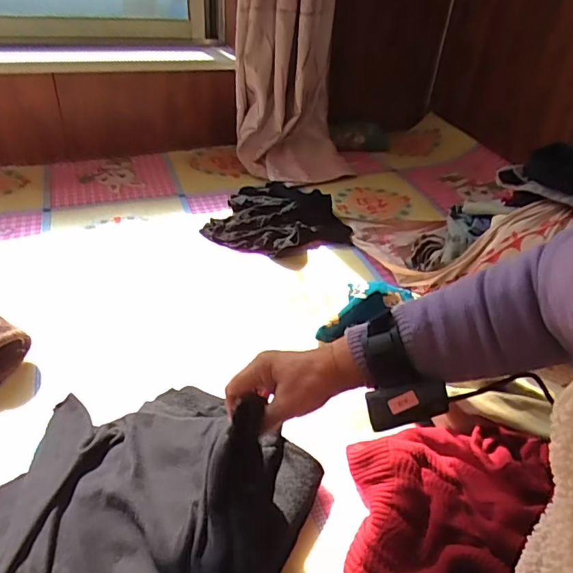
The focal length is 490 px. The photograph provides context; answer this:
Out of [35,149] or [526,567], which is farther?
[35,149]

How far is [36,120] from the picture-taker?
120.5cm

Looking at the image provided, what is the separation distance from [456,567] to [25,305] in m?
0.973

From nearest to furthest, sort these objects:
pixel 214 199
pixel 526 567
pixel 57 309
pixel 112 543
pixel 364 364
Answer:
pixel 526 567 < pixel 364 364 < pixel 112 543 < pixel 57 309 < pixel 214 199

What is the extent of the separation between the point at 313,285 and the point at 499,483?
0.521 m

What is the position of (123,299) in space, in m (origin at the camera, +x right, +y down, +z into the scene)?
(-0.379, 0.029, 1.131)

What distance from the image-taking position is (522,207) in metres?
0.819

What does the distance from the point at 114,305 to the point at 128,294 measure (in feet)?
0.138

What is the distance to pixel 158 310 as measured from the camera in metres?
1.153

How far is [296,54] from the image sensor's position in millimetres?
1265

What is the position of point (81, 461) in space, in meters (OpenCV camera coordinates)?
(-0.238, 0.203, 0.562)

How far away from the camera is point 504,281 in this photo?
0.398 meters

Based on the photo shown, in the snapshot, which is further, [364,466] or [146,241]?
[146,241]

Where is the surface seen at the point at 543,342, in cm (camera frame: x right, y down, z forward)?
(21.2, 4.7, 40.1)

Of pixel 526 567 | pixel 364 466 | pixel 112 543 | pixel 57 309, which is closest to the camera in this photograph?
pixel 526 567

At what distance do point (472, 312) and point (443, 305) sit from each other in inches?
0.99

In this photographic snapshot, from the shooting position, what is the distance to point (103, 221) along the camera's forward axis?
109.1 centimetres

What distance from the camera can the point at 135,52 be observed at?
1.285 metres

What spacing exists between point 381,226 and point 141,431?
0.757 meters

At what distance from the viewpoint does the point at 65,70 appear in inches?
50.46

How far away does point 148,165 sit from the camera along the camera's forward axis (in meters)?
1.280

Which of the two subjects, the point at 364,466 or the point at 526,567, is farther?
the point at 364,466

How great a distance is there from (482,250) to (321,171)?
2.043ft
